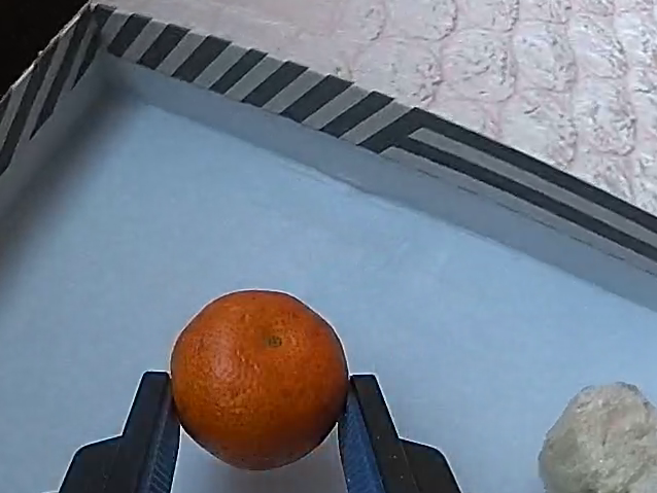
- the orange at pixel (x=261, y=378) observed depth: 0.106 meters
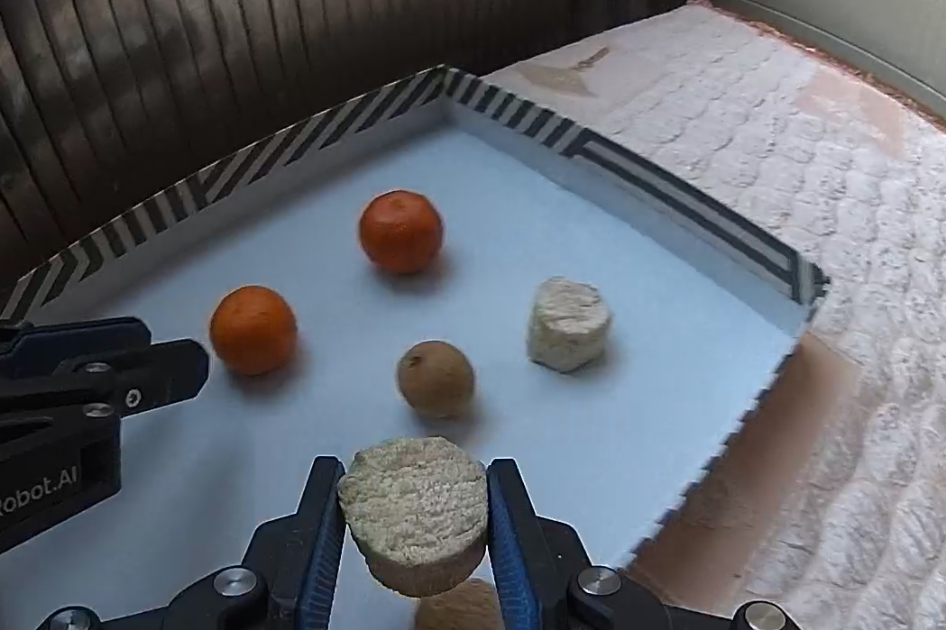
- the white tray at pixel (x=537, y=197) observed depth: 0.252 meters
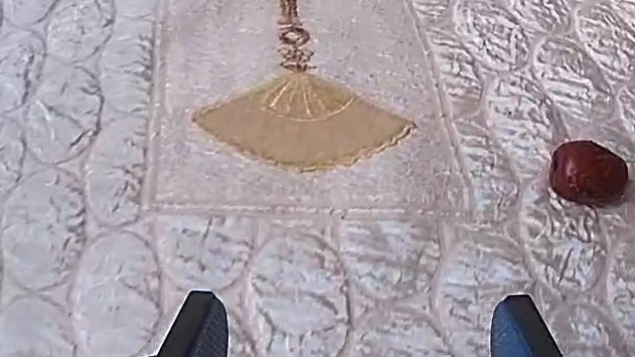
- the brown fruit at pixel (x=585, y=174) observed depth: 0.193 meters
